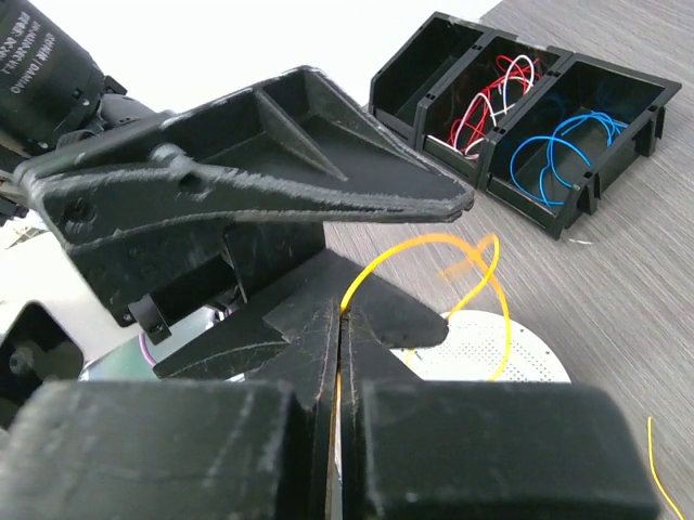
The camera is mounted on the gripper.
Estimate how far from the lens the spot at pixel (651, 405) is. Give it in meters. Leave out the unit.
0.381
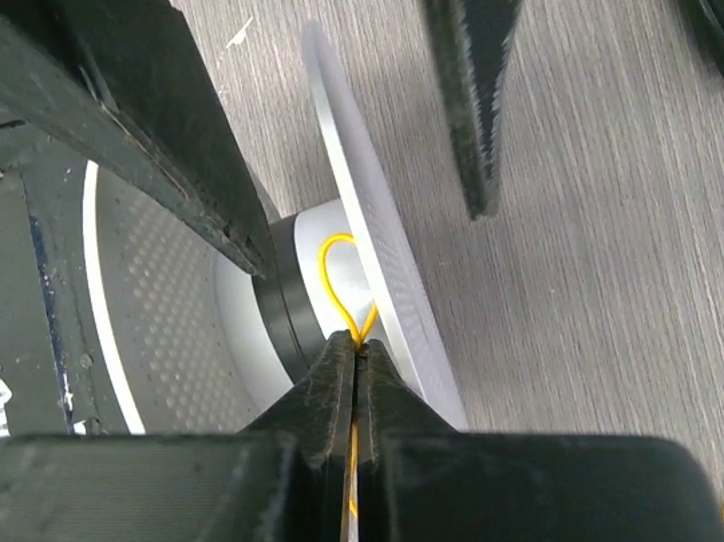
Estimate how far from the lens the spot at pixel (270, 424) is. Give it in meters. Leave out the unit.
0.083
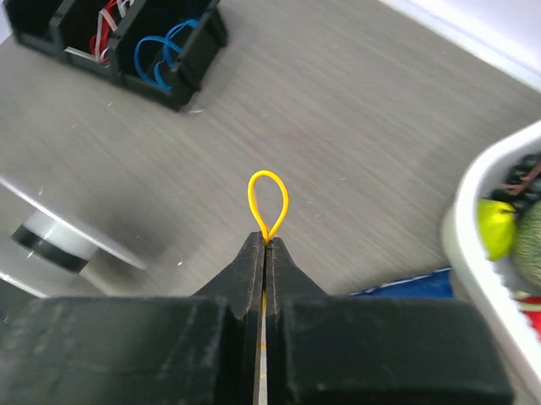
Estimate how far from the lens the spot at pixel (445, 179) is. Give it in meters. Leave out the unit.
0.443
